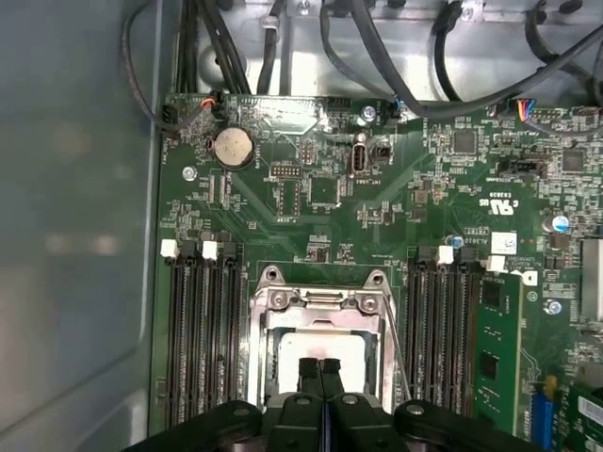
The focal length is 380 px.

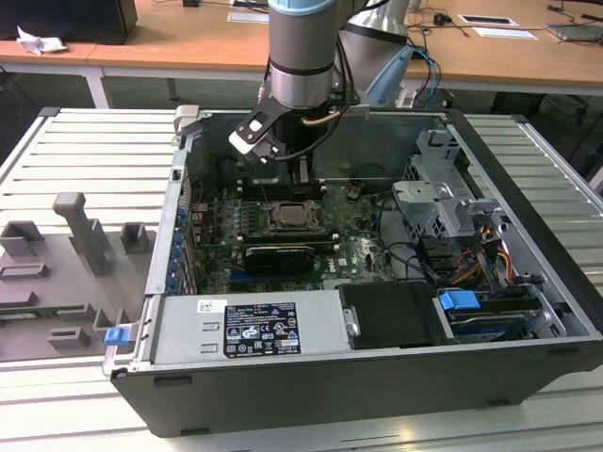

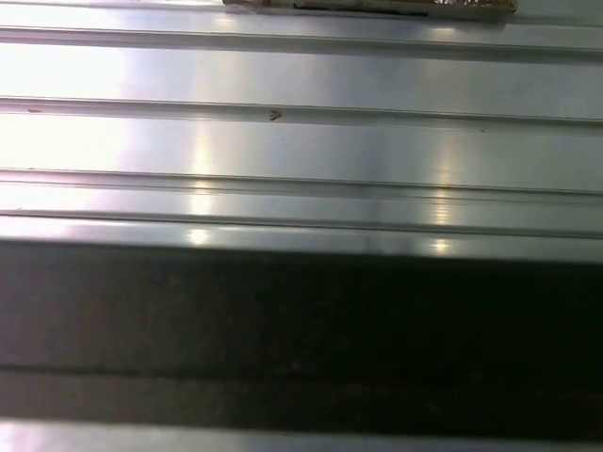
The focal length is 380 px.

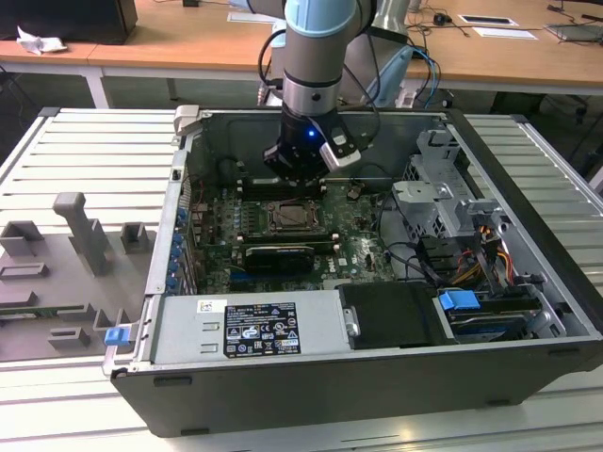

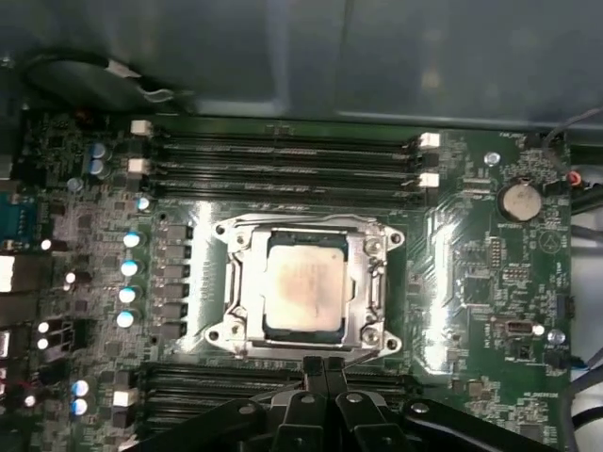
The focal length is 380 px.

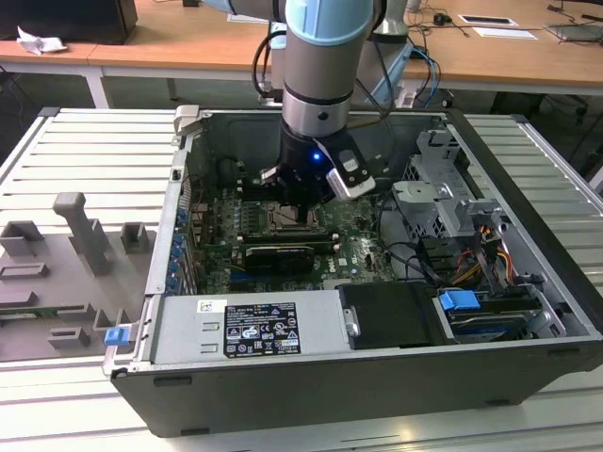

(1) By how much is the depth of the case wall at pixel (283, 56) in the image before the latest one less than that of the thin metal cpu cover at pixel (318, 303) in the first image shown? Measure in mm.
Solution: 44
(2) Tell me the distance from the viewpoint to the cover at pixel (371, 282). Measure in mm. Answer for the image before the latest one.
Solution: 194
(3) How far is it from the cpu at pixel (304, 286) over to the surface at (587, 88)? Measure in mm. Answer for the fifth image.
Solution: 154
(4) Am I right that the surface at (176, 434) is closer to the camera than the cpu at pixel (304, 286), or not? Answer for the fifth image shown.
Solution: Yep.
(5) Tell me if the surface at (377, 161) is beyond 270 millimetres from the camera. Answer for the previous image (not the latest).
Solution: Nope.
